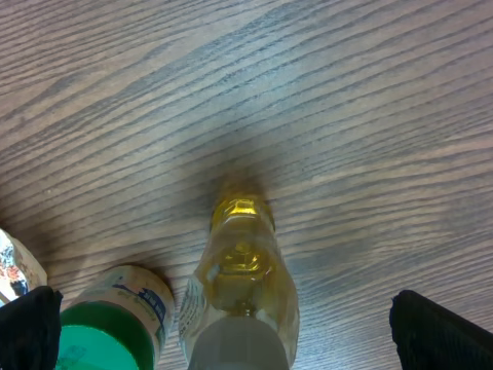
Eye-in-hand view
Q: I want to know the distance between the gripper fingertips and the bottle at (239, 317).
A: 0.7 centimeters
